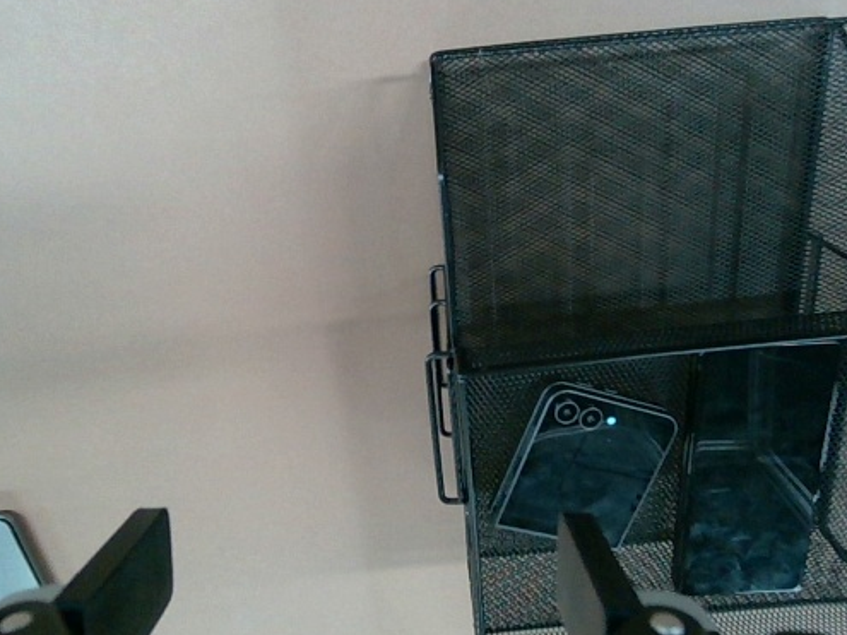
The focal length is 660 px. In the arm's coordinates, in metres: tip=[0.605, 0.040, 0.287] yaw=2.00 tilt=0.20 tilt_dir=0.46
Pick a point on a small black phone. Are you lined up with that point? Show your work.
Small black phone: at (582, 461)
Spot straight below the gripper: (390, 243)
Offset right in the image ~ 0.100 m
Offset up in the image ~ -0.084 m
Image right, in the arm's axes = (cos(yaw), sin(yaw)) = (cos(2.00), sin(2.00)) = (-0.416, 0.909)
Image up, in the arm's axes = (-sin(yaw), cos(yaw)) = (-0.909, -0.416)
Move = offset right * image right + offset up * image up = 0.100 * (-0.416, 0.909) + (-0.084) * (-0.909, -0.416) = (0.035, 0.126) m
New position = tip + move = (0.605, 0.040) + (0.035, 0.126) = (0.640, 0.166) m
Distance to move = sqrt(0.035**2 + 0.126**2) = 0.131 m
Lined up (within 0.02 m)? 0.131 >= 0.02, so no
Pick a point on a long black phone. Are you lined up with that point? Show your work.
Long black phone: at (750, 466)
Spot straight below the gripper: (390, 243)
Offset right in the image ~ 0.188 m
Offset up in the image ~ -0.088 m
Image right, in the arm's axes = (cos(yaw), sin(yaw)) = (cos(2.00), sin(2.00)) = (-0.416, 0.909)
Image up, in the arm's axes = (-sin(yaw), cos(yaw)) = (-0.909, -0.416)
Move = offset right * image right + offset up * image up = 0.188 * (-0.416, 0.909) + (-0.088) * (-0.909, -0.416) = (0.002, 0.208) m
New position = tip + move = (0.605, 0.040) + (0.002, 0.208) = (0.607, 0.248) m
Distance to move = sqrt(0.002**2 + 0.208**2) = 0.208 m
Lined up (within 0.02 m)? 0.208 >= 0.02, so no
